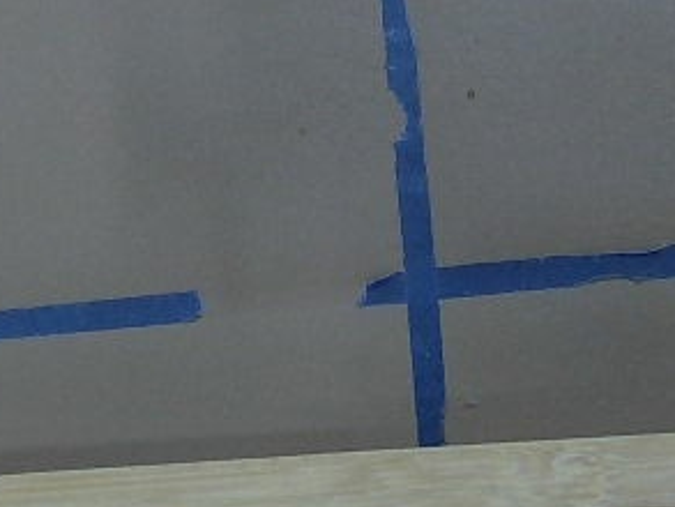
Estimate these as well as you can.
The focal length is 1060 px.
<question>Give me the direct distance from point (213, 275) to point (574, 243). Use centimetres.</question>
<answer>11.5 centimetres</answer>
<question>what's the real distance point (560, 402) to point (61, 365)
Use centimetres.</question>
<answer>16.3 centimetres</answer>
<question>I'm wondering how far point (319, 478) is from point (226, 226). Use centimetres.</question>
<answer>8.5 centimetres</answer>
